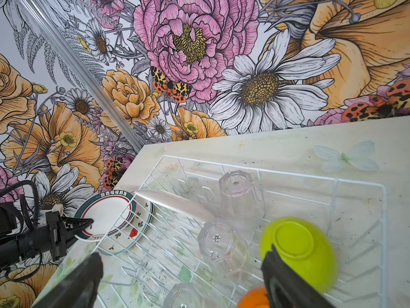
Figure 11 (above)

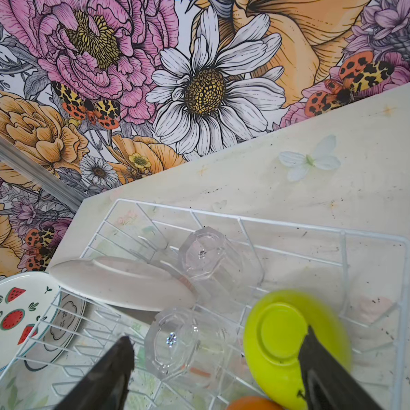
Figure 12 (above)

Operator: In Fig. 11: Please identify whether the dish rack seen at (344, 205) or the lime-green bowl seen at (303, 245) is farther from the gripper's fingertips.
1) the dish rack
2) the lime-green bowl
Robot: 1
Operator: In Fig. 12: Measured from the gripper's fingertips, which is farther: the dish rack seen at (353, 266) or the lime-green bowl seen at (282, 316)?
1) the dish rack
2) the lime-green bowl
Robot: 1
